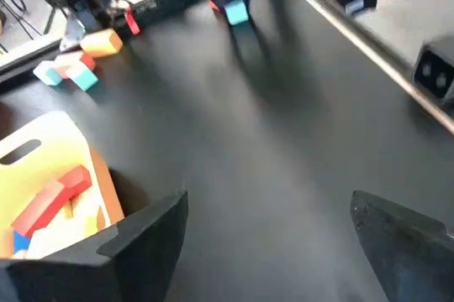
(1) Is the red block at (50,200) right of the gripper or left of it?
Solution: left
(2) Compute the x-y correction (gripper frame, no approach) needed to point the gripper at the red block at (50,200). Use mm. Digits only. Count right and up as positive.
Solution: [-224, -93]
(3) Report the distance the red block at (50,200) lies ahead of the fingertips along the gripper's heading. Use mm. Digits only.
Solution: 162
